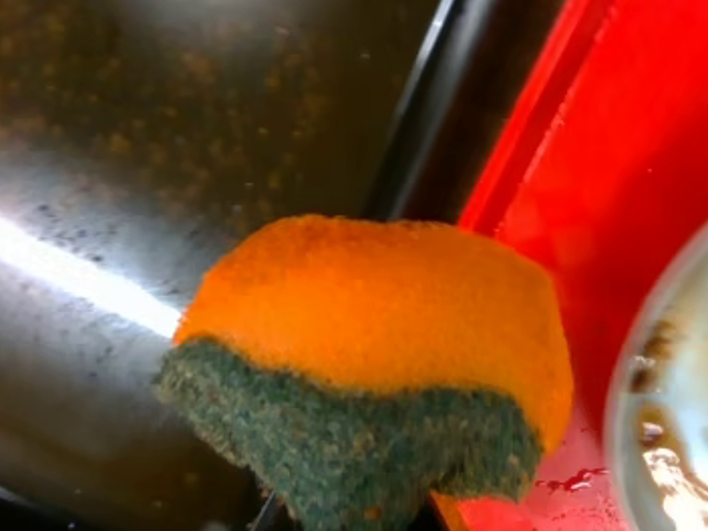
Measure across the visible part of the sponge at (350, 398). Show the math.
Real size ≈ 4.2 cm
Opposite edges: (265, 482), (504, 249)
Apparent size = √((504 − 265)² + (482 − 249)²) = 334 px
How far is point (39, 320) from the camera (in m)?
0.232
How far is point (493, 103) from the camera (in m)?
0.191
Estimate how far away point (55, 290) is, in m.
0.228
